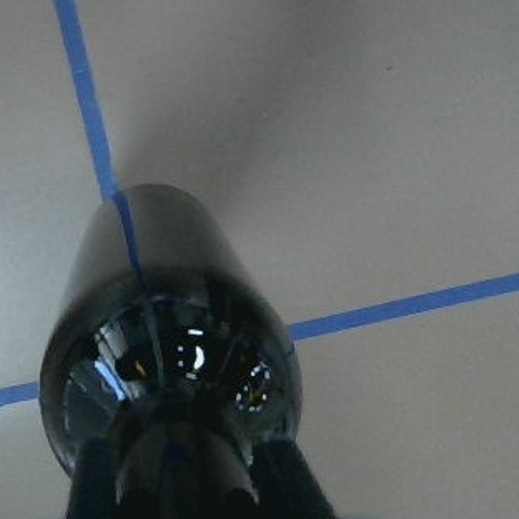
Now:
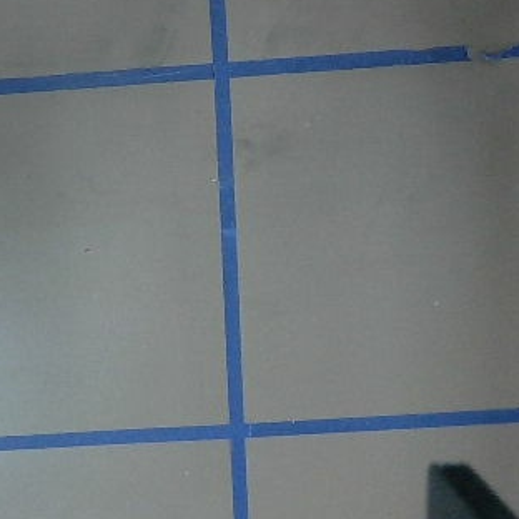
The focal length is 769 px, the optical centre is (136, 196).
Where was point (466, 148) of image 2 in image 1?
out of view
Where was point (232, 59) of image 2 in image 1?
out of view
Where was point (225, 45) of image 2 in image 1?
out of view
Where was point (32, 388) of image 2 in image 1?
[333, 257]
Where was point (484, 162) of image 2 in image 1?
out of view
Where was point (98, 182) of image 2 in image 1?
out of view
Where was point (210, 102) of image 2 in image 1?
out of view
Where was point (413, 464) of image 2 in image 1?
out of view
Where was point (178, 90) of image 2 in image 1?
out of view
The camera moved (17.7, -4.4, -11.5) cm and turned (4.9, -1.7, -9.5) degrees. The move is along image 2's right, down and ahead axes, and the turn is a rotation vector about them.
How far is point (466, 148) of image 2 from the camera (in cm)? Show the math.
In image 1: out of view, so can't triangulate
Estimated depth ≈ 48.7 cm
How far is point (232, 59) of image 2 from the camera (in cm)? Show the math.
In image 1: out of view, so can't triangulate
Estimated depth ≈ 48.4 cm
